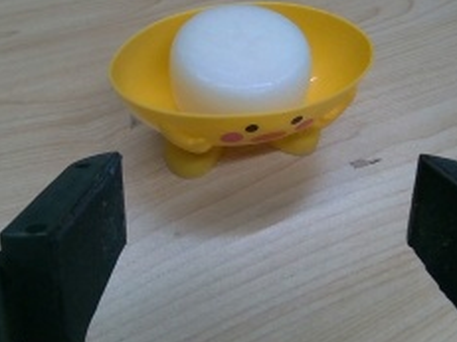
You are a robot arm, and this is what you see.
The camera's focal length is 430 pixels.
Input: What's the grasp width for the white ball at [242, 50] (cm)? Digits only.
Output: 6.2
